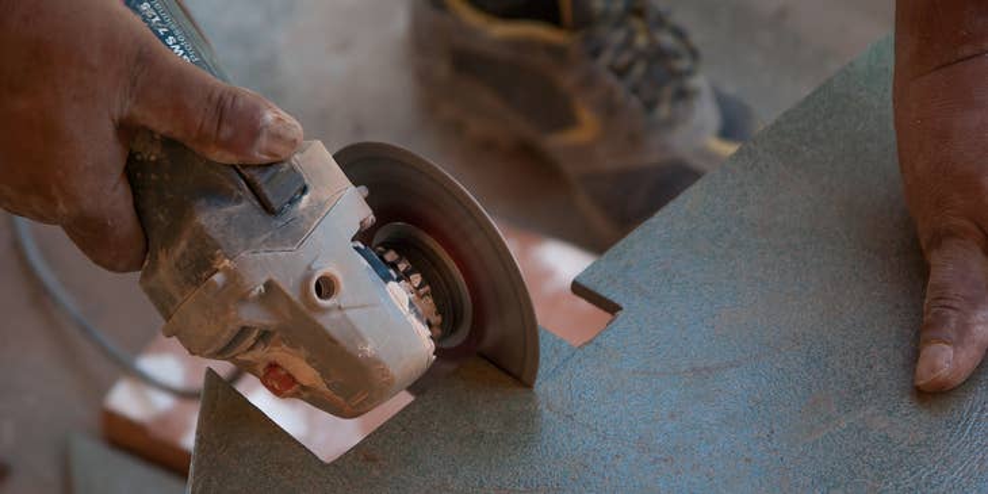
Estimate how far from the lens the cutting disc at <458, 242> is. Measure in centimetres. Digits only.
59.5
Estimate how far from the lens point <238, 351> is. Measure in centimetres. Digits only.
55.9
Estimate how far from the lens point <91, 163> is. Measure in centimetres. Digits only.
55.1
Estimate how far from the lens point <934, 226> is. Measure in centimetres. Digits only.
64.1
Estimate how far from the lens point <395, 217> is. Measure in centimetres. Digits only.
61.8
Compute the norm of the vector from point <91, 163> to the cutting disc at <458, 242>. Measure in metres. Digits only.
0.134
